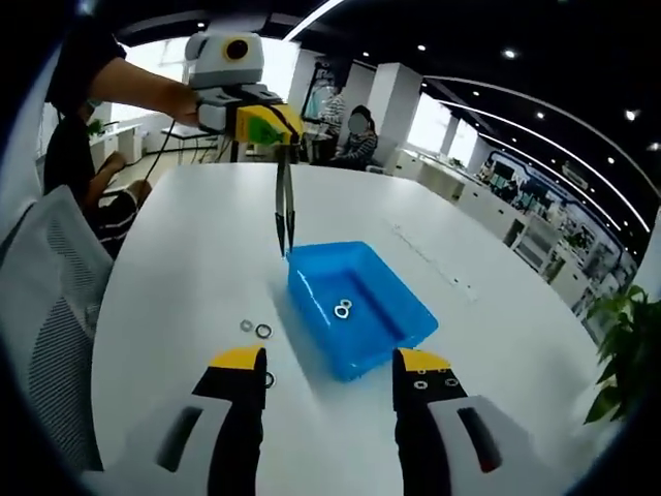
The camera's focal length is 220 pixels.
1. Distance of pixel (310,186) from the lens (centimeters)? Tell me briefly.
Measured from the camera, pixel (310,186) is 62.0 cm away.
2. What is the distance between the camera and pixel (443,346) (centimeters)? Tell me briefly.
Pixel (443,346) appears at a camera distance of 25.0 cm.
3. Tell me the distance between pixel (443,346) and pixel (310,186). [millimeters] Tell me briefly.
The real-world distance between pixel (443,346) and pixel (310,186) is approximately 536 mm.
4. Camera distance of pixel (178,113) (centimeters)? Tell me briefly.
Pixel (178,113) sits 16.8 cm from the camera.
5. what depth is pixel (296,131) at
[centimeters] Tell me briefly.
Pixel (296,131) sits 13.3 cm from the camera.
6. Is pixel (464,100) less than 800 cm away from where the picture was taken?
yes
